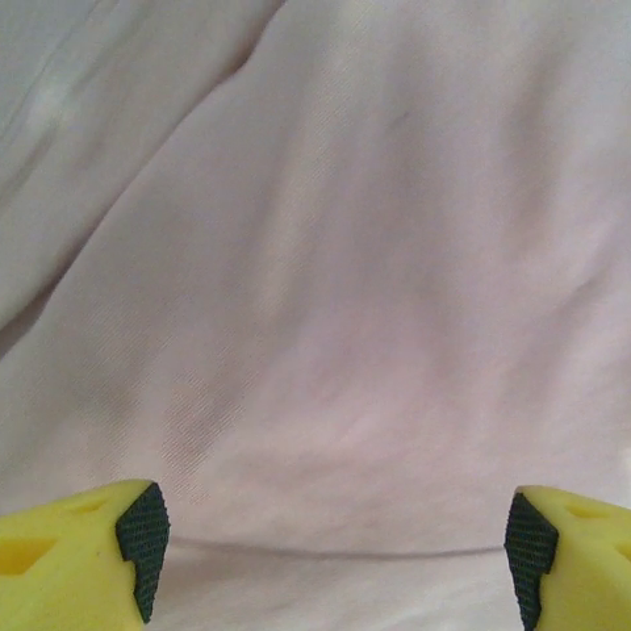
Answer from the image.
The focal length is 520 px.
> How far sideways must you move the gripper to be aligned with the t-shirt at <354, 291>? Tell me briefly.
Roughly 0.5 cm to the right for the t-shirt at <354, 291>.
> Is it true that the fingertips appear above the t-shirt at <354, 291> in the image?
No.
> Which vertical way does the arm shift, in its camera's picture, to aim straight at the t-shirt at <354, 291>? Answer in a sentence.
The answer is up.
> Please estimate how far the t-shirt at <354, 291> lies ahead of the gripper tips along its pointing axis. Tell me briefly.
The t-shirt at <354, 291>: 6.0 cm.
